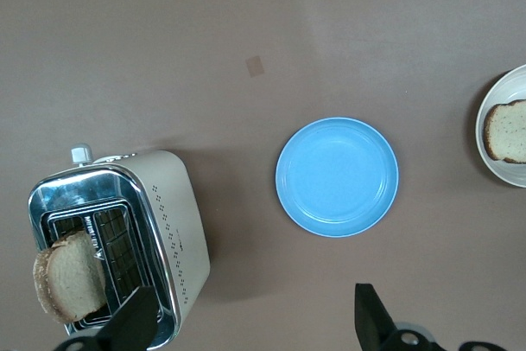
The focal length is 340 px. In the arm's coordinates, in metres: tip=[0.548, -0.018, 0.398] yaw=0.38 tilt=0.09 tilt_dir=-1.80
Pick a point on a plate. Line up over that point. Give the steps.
Plate: at (337, 167)
Going straight down, the gripper lands at: (285, 163)
Gap right in the picture: about 0.086 m
Gap up in the picture: about -0.008 m
Picture right, in the arm's axes = (cos(yaw), sin(yaw)) = (cos(0.38), sin(0.38)) = (0.929, 0.371)
Picture up, in the arm's axes = (-sin(yaw), cos(yaw)) = (-0.371, 0.929)
Move = gap right * picture right + gap up * picture up = 0.086 * (0.929, 0.371) + (-0.008) * (-0.371, 0.929) = (0.083, 0.024) m
Target = tip + move = (0.548, -0.018) + (0.083, 0.024) = (0.631, 0.006) m
Distance to move = sqrt(0.083^2 + 0.024^2) = 0.086 m
Lined up before moving (within 0.02 m)? 0.086 >= 0.02, so no
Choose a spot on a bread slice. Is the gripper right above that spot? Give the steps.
Bread slice: at (70, 281)
Going straight down, the gripper lands at: (285, 163)
Gap right in the picture: about -0.247 m
Gap up in the picture: about -0.105 m
Picture right, in the arm's axes = (cos(yaw), sin(yaw)) = (cos(0.38), sin(0.38)) = (0.929, 0.371)
Picture up, in the arm's axes = (-sin(yaw), cos(yaw)) = (-0.371, 0.929)
Move = gap right * picture right + gap up * picture up = -0.247 * (0.929, 0.371) + (-0.105) * (-0.371, 0.929) = (-0.191, -0.189) m
Target = tip + move = (0.548, -0.018) + (-0.191, -0.189) = (0.357, -0.207) m
Distance to move = sqrt((-0.191)^2 + (-0.189)^2) = 0.269 m
Lined up (within 0.02 m)? 0.269 >= 0.02, so no
